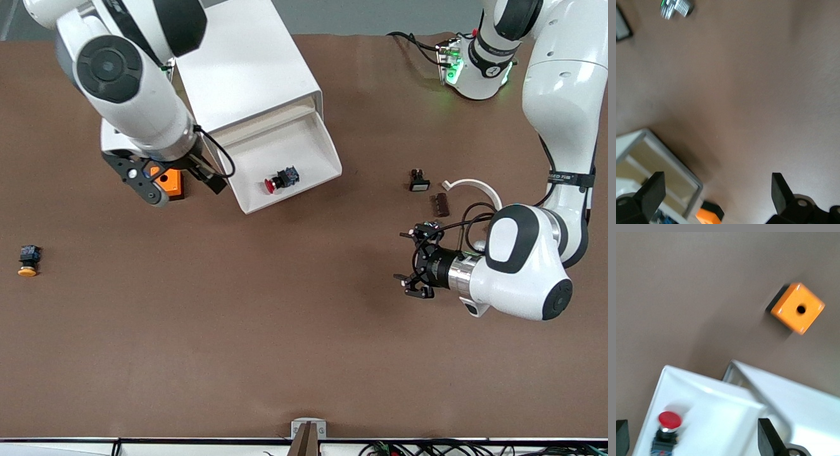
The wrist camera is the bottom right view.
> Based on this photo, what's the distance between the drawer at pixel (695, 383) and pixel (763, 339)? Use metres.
0.262
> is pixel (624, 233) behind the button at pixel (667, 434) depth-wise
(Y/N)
Y
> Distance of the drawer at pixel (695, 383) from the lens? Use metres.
0.309
